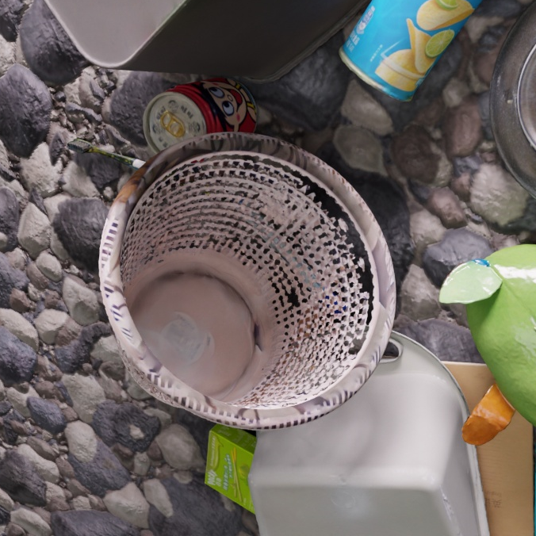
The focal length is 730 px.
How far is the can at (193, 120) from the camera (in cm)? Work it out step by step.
Opposite edges: (142, 125), (255, 102)
Real size: about 10.0 cm
Size in pixels = sqrt((255 - 142)^2 + (125 - 102)^2) = 115 px
Distance from the camera = focal length * real size / size in pixels = 730 * 10.0 / 115 = 63.5 cm
